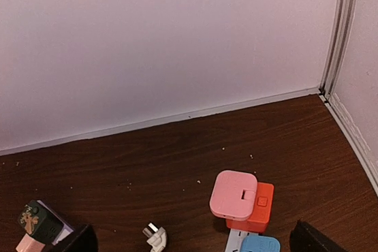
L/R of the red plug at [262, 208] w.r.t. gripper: right
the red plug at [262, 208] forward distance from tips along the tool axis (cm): 14.6
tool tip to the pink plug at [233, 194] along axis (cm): 16.0
